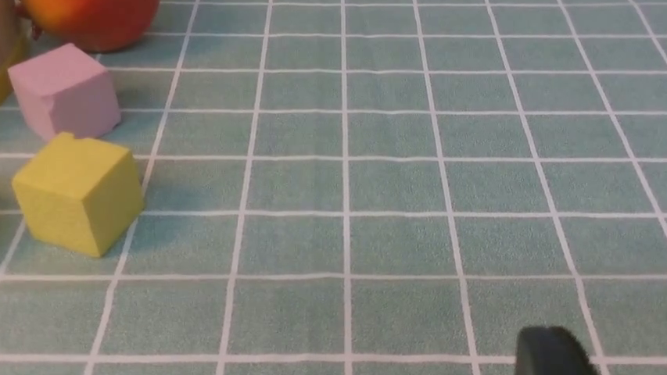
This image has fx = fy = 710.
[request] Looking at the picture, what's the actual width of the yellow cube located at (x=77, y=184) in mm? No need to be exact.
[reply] 54
